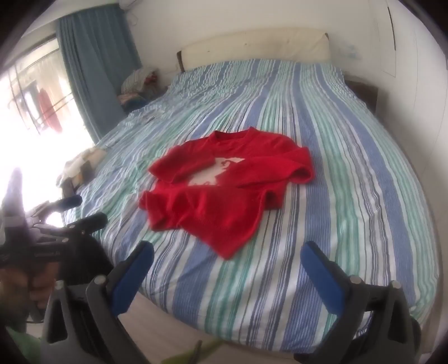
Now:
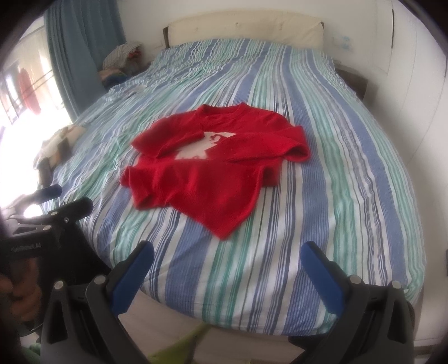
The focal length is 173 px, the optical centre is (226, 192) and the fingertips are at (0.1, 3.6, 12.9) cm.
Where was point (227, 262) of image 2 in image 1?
[230, 279]
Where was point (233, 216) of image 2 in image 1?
[237, 238]
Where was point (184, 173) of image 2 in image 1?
[195, 198]
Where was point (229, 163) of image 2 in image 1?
[235, 189]
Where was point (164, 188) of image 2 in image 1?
[177, 212]
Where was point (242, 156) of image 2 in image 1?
[249, 181]
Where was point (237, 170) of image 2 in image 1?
[241, 195]
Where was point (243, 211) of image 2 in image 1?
[246, 233]
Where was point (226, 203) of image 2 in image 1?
[231, 226]
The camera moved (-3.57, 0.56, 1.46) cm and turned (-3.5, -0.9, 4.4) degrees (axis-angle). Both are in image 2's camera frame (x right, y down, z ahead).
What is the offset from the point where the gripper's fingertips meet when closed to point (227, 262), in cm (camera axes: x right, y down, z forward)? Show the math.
In image 1: (230, 279)
Lens distortion: too large to triangulate
Depth by eye ≈ 25.4 cm
Right of the camera ≈ 0.2 cm
Down from the camera ≈ 10.9 cm
Offset = (right, down, depth) - fingertips = (0.2, 10.9, 25.4) - (0.1, 3.6, 12.9) = (0.1, 7.3, 12.5) cm
Between the fingers? no
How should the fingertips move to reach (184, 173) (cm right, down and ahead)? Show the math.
In image 1: (195, 198)
Lens distortion: too large to triangulate
Depth by eye ≈ 33.2 cm
Right of the camera = (x - centre x) * depth / focal length = (184 - 226) * 33.2 / 173 = -8.1 cm
Down from the camera = (y - centre y) * depth / focal length = (173 - 192) * 33.2 / 173 = -3.6 cm
Offset = (right, down, depth) - fingertips = (-8.1, -3.6, 33.2) - (0.1, 3.6, 12.9) = (-8.2, -7.2, 20.3) cm
Between the fingers? no
